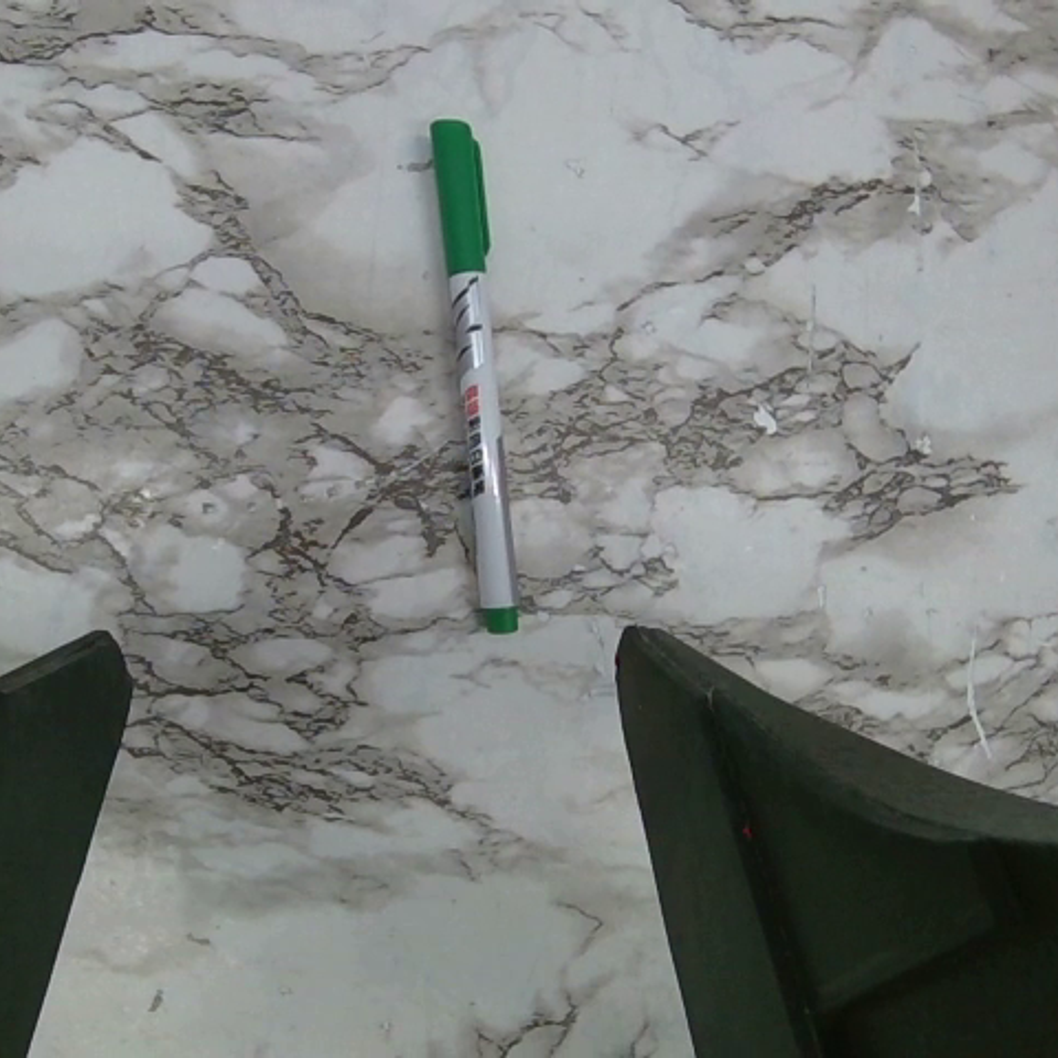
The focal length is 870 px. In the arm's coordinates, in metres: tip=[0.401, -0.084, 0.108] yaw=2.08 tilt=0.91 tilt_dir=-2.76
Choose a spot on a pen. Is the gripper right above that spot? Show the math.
Pen: at (455, 148)
Where the gripper would land: (328, 615)
Error right in the image ≈ 0.033 m
Error up in the image ≈ 0.127 m
Image right, in the arm's axes = (cos(yaw), sin(yaw)) = (cos(2.08), sin(2.08)) = (-0.487, 0.873)
Image up, in the arm's axes = (-sin(yaw), cos(yaw)) = (-0.873, -0.487)
Move = error right × image right + error up × image up = 0.033 × (-0.487, 0.873) + 0.127 × (-0.873, -0.487) = (-0.127, -0.033) m
Goal = tip + move = (0.401, -0.084) + (-0.127, -0.033) = (0.274, -0.117) m
Distance to move = √((-0.127)² + (-0.033)²) = 0.131 m
Lined up (within 0.02 m)? 0.131 ≥ 0.02, so no
